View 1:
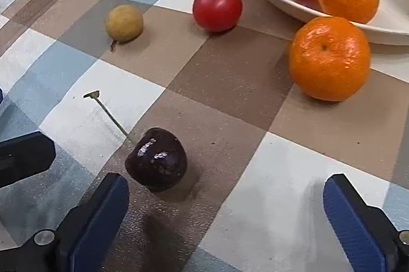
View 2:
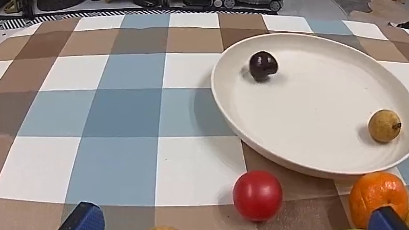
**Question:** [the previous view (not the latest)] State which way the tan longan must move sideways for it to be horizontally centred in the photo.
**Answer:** right

